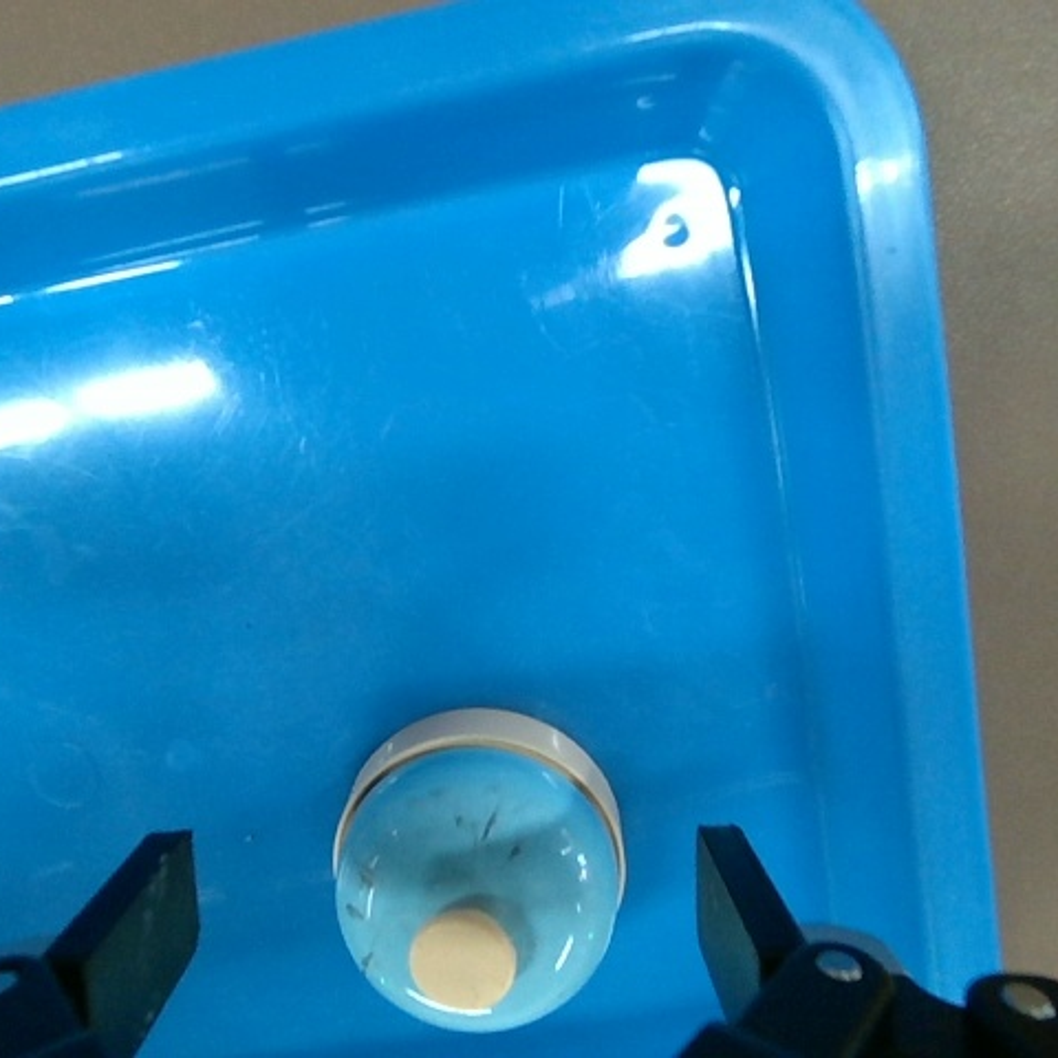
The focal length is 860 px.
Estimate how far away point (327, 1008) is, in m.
0.21
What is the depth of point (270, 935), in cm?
20.6
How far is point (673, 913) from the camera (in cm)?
19.8
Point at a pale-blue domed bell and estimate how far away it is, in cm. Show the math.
Position in the image: (483, 867)
Edges: (333, 870), (624, 870)
Apparent size = 624 - 333 = 291 px
True size ≈ 5.9 cm
Depth = focal length · true size / apparent size = 860 · 5.9 / 291 = 17.4 cm
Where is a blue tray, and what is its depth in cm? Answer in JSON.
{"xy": [893, 444], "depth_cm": 14.7}
